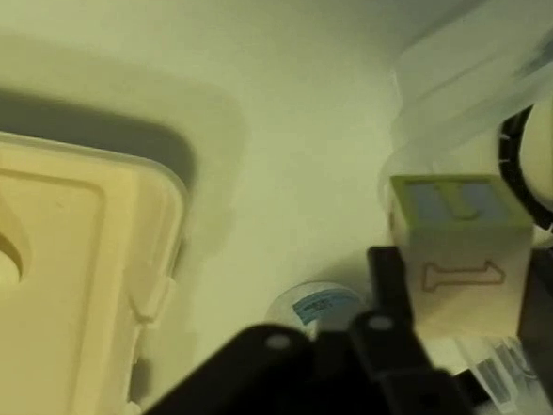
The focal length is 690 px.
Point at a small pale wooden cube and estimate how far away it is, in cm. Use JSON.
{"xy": [459, 216], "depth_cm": 15.8}
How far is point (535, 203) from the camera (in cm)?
36.4
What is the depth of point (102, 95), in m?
0.30
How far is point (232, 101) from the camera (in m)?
0.31
